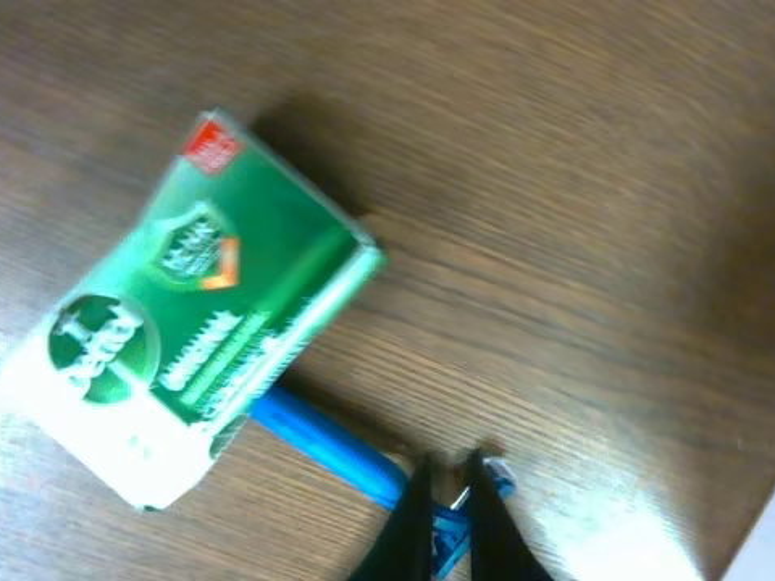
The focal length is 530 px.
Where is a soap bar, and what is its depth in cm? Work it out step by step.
Location: (139, 370)
Edges: (70, 451), (302, 177)
Apparent size = sqrt((302 - 70)^2 + (451 - 177)^2) = 359 px
Real size: about 8.6 cm
Distance from the camera = focal length * real size / apparent size = 530 * 8.6 / 359 = 12.7 cm
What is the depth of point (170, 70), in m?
0.15
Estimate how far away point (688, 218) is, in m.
0.16
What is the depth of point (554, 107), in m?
0.15
